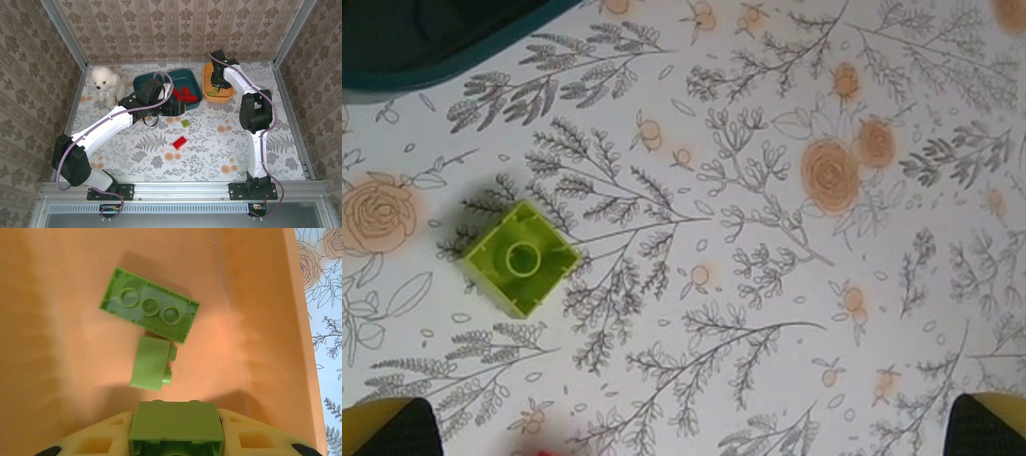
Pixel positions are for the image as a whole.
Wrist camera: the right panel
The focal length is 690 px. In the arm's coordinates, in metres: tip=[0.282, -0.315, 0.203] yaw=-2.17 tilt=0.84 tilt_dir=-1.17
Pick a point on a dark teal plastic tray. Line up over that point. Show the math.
Dark teal plastic tray: pixel (532, 15)
Going straight down, the gripper lands at: (424, 371)
Offset right in the picture ≈ 0.012 m
Offset up in the picture ≈ 0.112 m
Picture right, in the arm's axes = (cos(yaw), sin(yaw)) = (cos(-2.17), sin(-2.17)) = (-0.564, -0.826)
Picture up, in the arm's axes = (-sin(yaw), cos(yaw)) = (0.826, -0.564)
Move = offset right × picture right + offset up × picture up = 0.012 × (-0.564, -0.826) + 0.112 × (0.826, -0.564) = (0.086, -0.073) m
Goal = tip + move = (0.282, -0.315) + (0.086, -0.073) = (0.368, -0.388) m
Length of the move = √(0.086² + (-0.073)²) = 0.113 m
Lined up before the move (within 0.02 m)? 0.113 ≥ 0.02, so no
